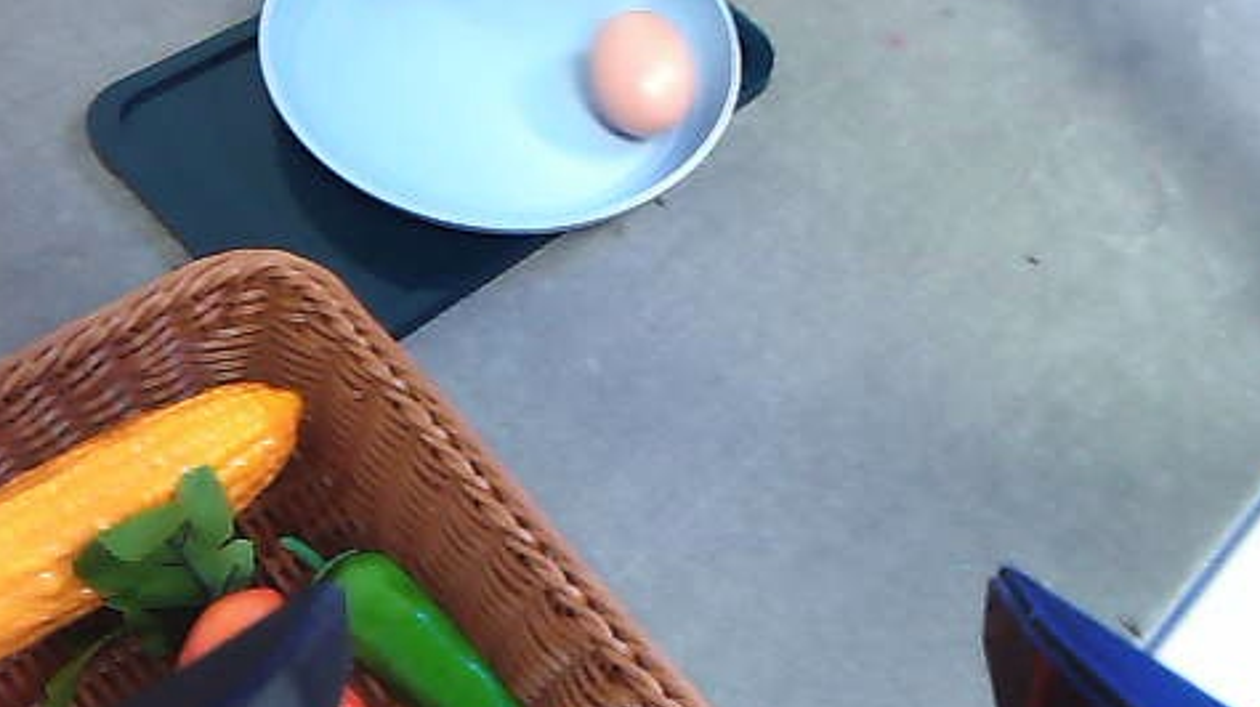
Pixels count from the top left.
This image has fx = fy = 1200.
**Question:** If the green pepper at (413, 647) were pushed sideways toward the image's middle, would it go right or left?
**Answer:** Right

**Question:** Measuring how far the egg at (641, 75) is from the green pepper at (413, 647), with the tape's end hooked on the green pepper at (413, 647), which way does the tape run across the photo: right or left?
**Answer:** Right

